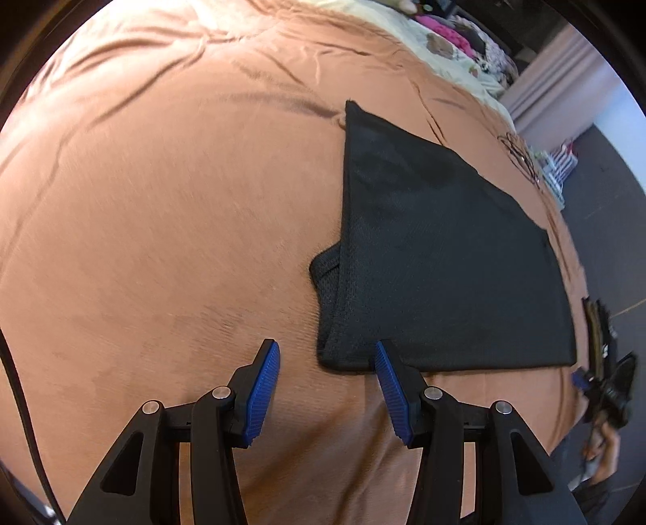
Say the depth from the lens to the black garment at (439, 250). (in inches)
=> 7.5
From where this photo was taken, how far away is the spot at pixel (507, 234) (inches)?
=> 10.3
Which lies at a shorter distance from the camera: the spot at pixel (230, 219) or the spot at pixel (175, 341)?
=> spot at pixel (175, 341)
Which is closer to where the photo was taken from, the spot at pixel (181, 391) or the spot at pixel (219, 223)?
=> spot at pixel (181, 391)
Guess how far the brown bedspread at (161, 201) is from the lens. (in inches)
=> 4.8
